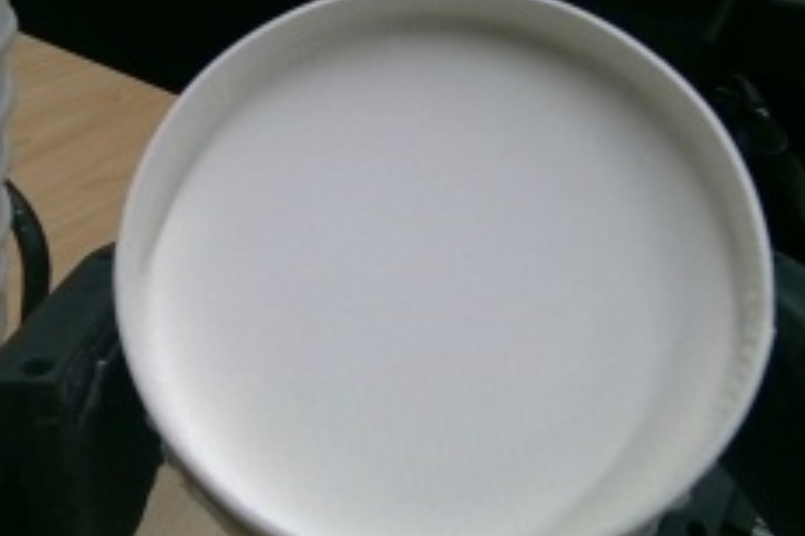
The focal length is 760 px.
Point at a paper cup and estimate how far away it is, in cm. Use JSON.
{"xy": [446, 285], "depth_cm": 7.3}
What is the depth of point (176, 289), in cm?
7.4
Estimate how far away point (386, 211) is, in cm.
7.6
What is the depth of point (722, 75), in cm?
15.8
